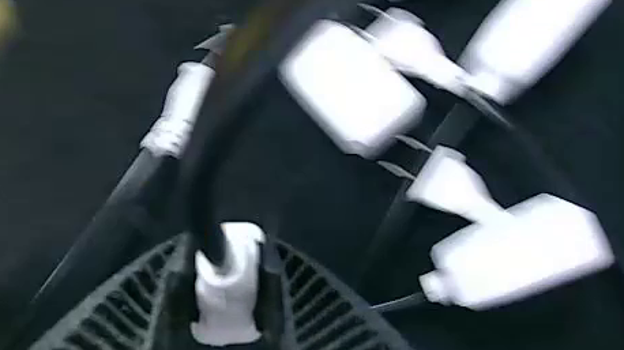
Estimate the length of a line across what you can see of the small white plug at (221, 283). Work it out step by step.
Real size ≈ 1.3 cm
Edges: (196, 283), (258, 285)
Apparent size = sqrt((258 - 196)^2 + (285 - 283)^2) = 62 px
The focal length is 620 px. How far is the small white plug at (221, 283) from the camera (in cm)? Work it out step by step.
Distance from the camera = focal length * real size / apparent size = 620 * 1.3 / 62 = 13.0 cm
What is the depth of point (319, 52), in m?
0.240
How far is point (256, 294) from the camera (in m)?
0.124
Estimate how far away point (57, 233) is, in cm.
25.4
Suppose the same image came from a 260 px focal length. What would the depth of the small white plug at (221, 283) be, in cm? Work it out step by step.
Distance from the camera = focal length * real size / apparent size = 260 * 1.3 / 62 = 5.5 cm
